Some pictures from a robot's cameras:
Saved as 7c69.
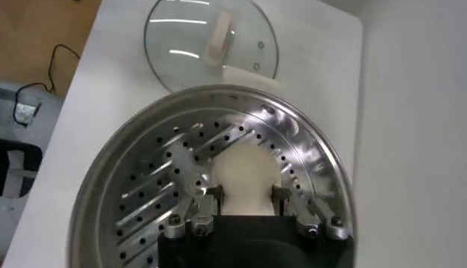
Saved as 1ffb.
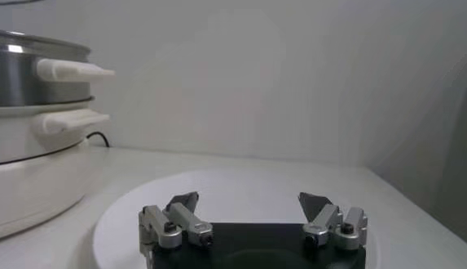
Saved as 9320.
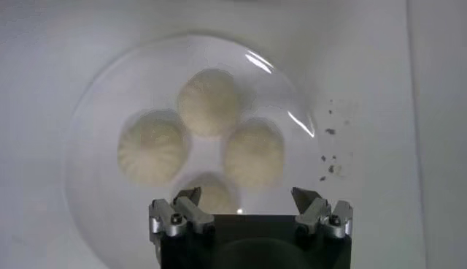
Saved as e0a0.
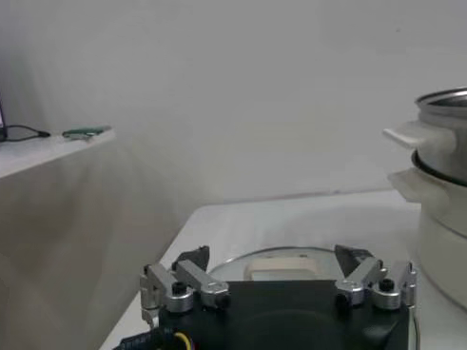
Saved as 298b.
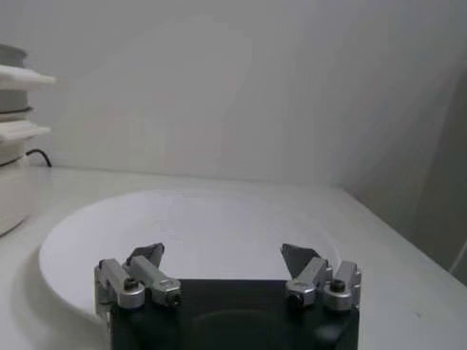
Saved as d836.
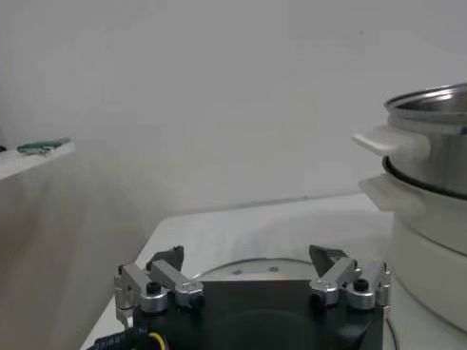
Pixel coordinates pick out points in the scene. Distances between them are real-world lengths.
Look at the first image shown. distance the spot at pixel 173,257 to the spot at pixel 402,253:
17.0 in.
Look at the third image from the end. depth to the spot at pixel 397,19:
22.3 in.
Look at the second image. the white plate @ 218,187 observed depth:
17.0 in.
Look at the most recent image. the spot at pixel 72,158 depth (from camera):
27.1 in.
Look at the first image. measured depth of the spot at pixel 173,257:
4.9 in.
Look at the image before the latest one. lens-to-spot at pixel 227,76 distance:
24.7 in.
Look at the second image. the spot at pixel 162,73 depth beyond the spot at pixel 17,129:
13.9 in.
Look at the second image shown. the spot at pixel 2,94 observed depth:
10.5 in.
